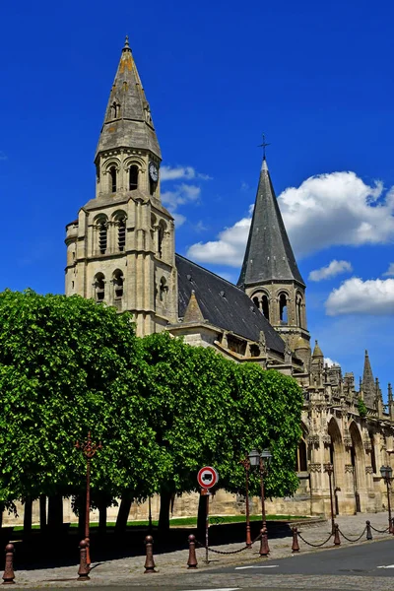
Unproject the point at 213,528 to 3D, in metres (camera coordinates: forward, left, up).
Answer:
(33.66, -0.76, -10.91)

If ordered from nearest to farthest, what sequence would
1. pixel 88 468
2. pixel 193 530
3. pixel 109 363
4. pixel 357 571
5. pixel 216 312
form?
1. pixel 357 571
2. pixel 88 468
3. pixel 109 363
4. pixel 193 530
5. pixel 216 312

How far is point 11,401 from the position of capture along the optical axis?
68.7 feet

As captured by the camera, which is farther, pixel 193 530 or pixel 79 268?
pixel 79 268

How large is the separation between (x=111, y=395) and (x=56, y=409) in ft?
8.75

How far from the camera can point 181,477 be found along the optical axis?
2727 centimetres

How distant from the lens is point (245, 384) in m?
32.3

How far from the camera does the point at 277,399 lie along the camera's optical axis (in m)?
34.1

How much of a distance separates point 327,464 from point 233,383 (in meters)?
18.0

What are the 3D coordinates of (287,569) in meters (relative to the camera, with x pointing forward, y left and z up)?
(17.77, -2.23, -6.78)

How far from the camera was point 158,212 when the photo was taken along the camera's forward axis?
55500 millimetres

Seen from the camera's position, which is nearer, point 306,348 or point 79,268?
point 79,268

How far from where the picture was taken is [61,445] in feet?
70.5

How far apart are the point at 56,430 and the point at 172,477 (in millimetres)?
6536

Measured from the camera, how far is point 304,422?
49.2 meters

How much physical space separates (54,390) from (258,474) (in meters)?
13.1

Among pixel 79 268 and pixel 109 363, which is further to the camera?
pixel 79 268

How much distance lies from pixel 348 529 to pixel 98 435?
18.7m

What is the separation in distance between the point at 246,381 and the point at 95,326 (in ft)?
33.6

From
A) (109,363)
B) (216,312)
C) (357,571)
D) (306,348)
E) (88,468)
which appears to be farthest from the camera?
(306,348)

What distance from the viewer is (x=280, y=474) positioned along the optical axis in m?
33.1

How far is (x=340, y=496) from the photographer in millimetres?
50906

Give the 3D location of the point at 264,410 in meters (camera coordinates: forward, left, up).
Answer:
(32.72, -3.07, -5.23)
